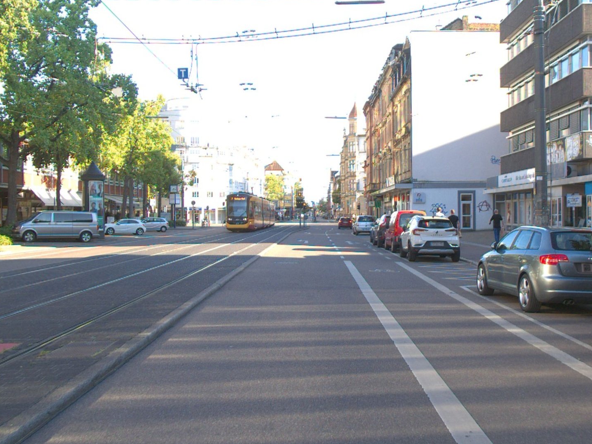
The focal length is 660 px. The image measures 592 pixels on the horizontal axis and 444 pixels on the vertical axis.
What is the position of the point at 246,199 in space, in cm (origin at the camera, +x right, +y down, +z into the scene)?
(-453, -194, 6111)

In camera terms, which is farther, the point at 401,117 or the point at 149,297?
the point at 401,117

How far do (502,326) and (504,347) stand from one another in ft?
4.90

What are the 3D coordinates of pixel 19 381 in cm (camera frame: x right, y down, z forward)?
(-240, 132, 596)

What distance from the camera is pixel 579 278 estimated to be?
10.3 meters

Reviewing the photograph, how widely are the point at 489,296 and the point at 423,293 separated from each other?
1369 mm

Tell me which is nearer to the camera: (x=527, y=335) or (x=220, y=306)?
(x=527, y=335)

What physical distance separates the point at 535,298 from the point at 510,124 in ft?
118

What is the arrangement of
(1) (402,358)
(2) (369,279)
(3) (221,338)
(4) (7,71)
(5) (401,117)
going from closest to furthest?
(1) (402,358)
(3) (221,338)
(2) (369,279)
(4) (7,71)
(5) (401,117)

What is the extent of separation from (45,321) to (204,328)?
2180 mm

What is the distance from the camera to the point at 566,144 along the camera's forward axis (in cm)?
3424

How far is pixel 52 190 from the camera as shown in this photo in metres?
66.0

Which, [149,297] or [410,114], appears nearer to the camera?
[149,297]

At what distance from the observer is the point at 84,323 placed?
9.34m

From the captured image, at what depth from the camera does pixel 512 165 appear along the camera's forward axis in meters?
43.9

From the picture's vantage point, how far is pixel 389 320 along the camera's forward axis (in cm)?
991

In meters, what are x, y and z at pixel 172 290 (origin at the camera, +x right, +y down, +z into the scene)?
(-2.42, 1.29, 13.28)

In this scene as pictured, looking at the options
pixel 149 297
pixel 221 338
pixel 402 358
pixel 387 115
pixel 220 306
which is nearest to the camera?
pixel 402 358

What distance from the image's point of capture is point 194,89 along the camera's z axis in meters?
21.8

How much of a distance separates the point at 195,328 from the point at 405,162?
1993 inches

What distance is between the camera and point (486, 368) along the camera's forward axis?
6855 mm

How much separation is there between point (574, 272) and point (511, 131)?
36822 millimetres

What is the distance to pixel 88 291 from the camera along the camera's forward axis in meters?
13.2
